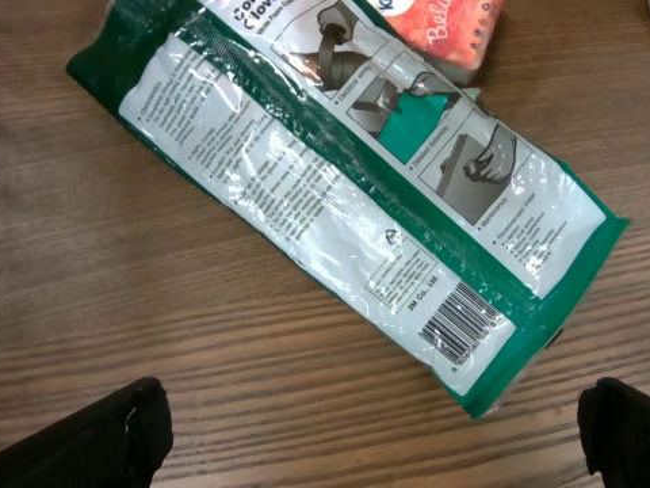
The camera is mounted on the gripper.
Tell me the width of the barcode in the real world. ~3.5 centimeters.
